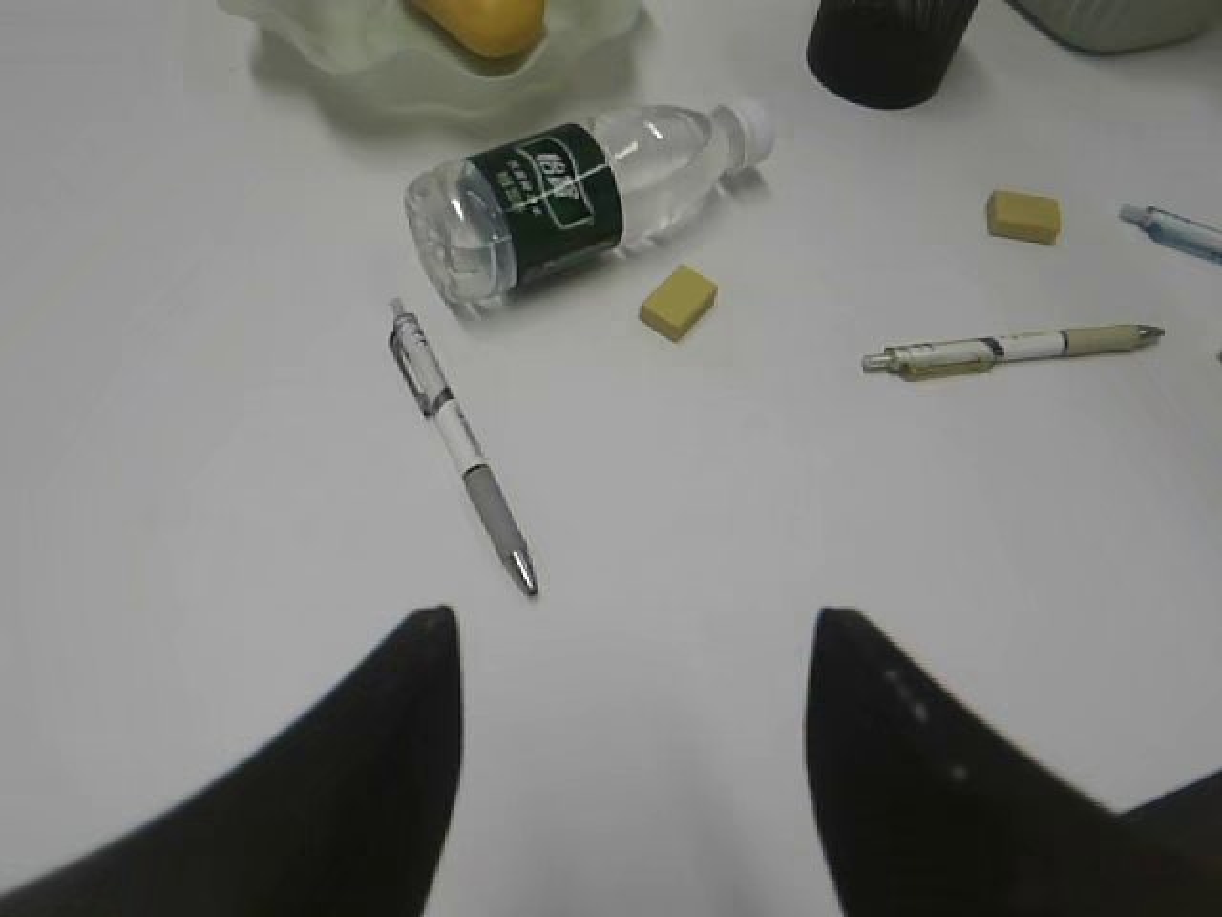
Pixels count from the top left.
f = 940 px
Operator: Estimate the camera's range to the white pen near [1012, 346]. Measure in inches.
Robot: Roughly 16.7 inches.
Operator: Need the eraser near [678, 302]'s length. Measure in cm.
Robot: Estimated 3.4 centimetres.
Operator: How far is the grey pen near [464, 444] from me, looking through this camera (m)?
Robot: The depth is 0.372 metres.
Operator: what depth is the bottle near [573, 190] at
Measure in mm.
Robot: About 395 millimetres.
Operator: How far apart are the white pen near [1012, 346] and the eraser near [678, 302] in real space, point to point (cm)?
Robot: They're about 15.1 centimetres apart.
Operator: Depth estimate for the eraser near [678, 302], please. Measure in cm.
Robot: About 41.8 centimetres from the camera.
